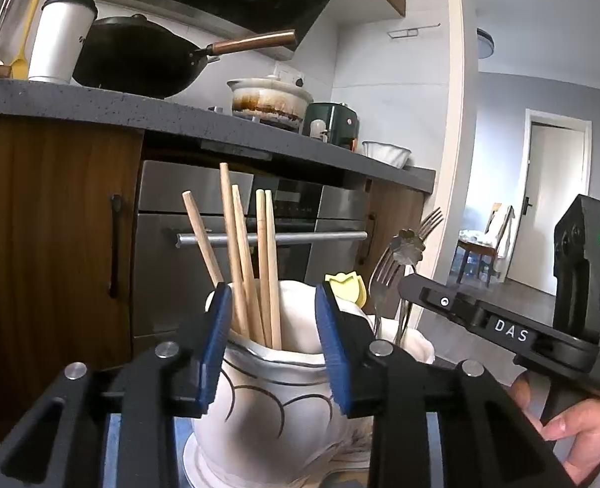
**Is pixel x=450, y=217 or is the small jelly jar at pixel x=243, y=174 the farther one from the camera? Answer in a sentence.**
I can't see the small jelly jar here.

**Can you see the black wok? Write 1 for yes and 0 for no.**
1

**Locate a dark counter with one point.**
x=25, y=97

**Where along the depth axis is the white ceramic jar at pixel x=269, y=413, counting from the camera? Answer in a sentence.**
From the viewpoint of this photo, the white ceramic jar at pixel x=269, y=413 is 0.118m away.

